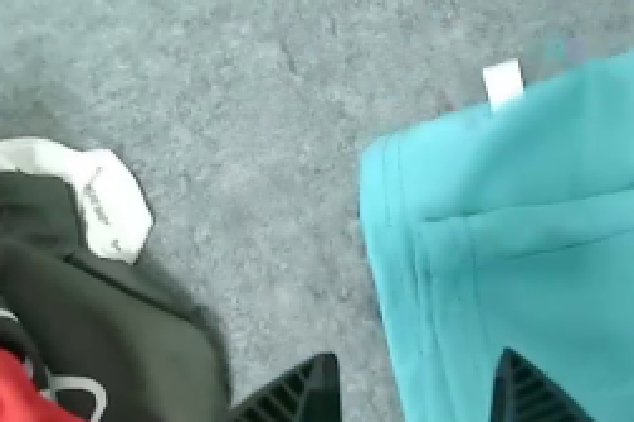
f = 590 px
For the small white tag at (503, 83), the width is 0.015 m.
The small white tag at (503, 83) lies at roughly 0.233 m from the camera.
